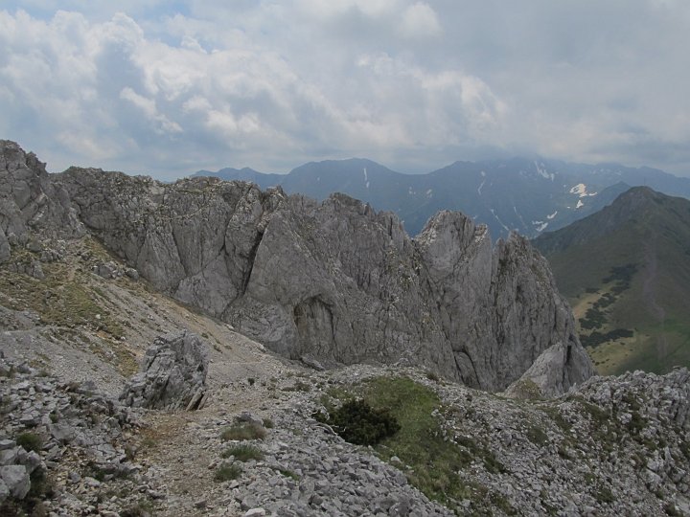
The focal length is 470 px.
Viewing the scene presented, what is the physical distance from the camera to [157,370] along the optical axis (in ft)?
93.9

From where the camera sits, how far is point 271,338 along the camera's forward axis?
70.8 m

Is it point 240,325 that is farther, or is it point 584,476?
point 240,325

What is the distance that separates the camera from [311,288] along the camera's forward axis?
250 feet

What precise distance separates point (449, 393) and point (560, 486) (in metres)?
9.50

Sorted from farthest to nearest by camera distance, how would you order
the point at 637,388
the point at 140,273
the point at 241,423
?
1. the point at 140,273
2. the point at 637,388
3. the point at 241,423

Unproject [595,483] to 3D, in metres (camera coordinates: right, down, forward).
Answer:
(15.59, 13.98, 29.50)

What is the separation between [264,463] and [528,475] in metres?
17.7

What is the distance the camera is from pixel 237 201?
7731 cm

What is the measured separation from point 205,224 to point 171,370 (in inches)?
1851

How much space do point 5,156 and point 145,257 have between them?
2026cm

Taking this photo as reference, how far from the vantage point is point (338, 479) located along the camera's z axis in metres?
18.5

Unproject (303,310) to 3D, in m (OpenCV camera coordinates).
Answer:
(-6.77, 8.48, 76.94)

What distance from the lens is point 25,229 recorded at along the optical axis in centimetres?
5456

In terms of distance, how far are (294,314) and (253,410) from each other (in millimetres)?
50157

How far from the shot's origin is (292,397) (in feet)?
98.0

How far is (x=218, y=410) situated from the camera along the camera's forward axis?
1017 inches

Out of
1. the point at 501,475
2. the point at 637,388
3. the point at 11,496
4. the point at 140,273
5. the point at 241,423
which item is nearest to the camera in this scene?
the point at 11,496

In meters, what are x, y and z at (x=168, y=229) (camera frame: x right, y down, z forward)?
(-26.18, -4.33, 70.19)

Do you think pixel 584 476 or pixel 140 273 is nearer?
pixel 584 476

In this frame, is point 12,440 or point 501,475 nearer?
point 12,440

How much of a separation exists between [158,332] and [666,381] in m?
49.1

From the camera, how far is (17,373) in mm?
20094
